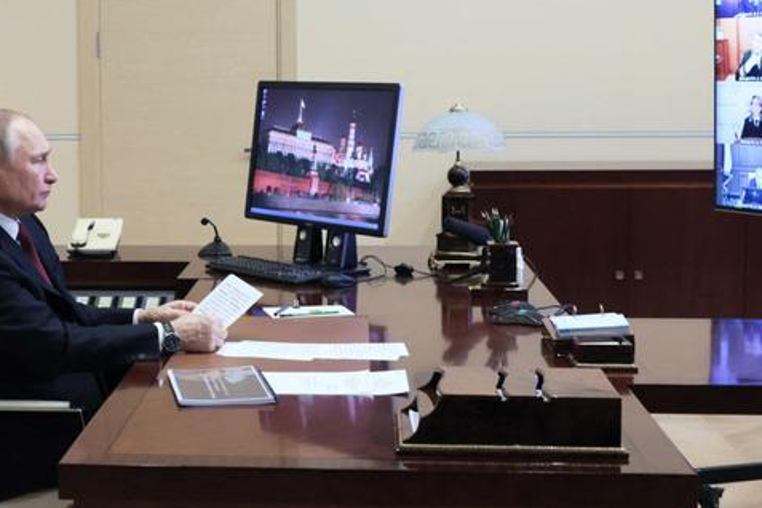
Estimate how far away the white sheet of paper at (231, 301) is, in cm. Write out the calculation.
Edges: (193, 311), (262, 295)
True size: about 16.9 cm
Size in the image = sqrt((262 - 193)^2 + (311 - 295)^2) = 71 px
Focal length: about 1530 px
Distance from the camera = focal length * true size / size in the image = 1530 * 16.9 / 71 = 364.2 cm
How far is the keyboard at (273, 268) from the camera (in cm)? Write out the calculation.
Edges: (205, 261), (325, 280)
True size: about 32.6 cm
Size in the image = sqrt((325 - 205)^2 + (280 - 261)^2) = 121 px
Distance from the camera = focal length * true size / size in the image = 1530 * 32.6 / 121 = 412.2 cm
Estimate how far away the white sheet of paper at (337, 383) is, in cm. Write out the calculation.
Edges: (270, 385), (409, 383)
True size: about 25.2 cm
Size in the image = sqrt((409 - 270)^2 + (385 - 383)^2) = 139 px
Distance from the camera = focal length * true size / size in the image = 1530 * 25.2 / 139 = 277.4 cm
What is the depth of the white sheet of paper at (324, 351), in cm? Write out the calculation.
Edges: (219, 351), (408, 352)
True size: about 38.1 cm
Size in the image = sqrt((408 - 219)^2 + (352 - 351)^2) = 189 px
Distance from the camera = focal length * true size / size in the image = 1530 * 38.1 / 189 = 308.4 cm
